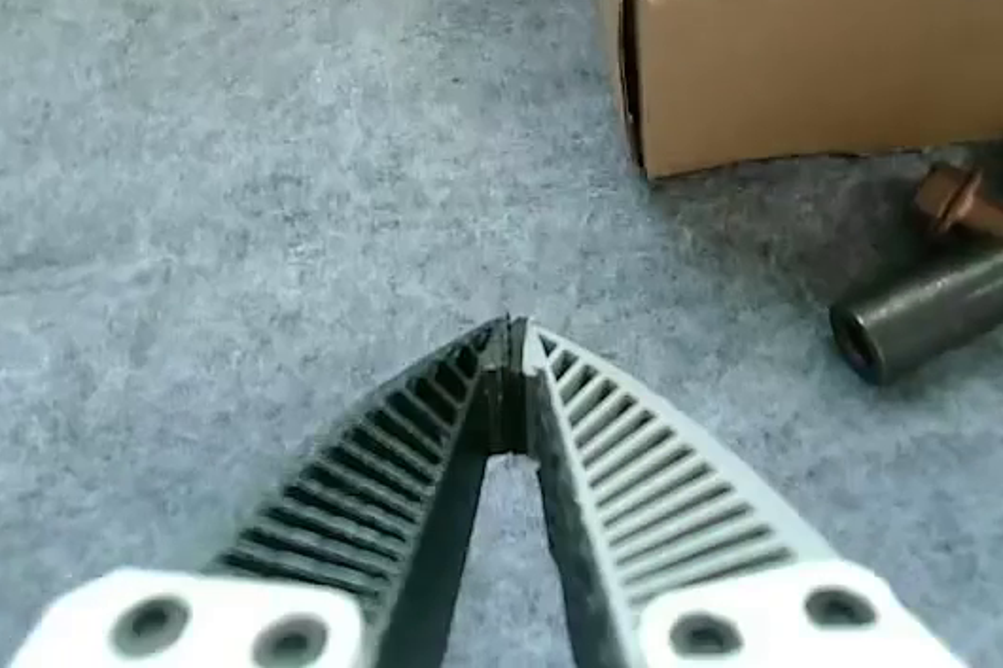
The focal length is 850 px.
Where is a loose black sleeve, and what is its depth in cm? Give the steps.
Location: (930, 309)
Edges: (909, 267), (950, 348)
Span in the image = √((950 − 909)² + (348 − 267)²) = 91 px
Real span ≈ 1.7 cm
Depth = focal length × real span / span in the image = 850 × 1.7 / 91 = 15.9 cm
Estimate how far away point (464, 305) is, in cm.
18.8
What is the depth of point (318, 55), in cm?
23.1
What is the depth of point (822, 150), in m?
0.193
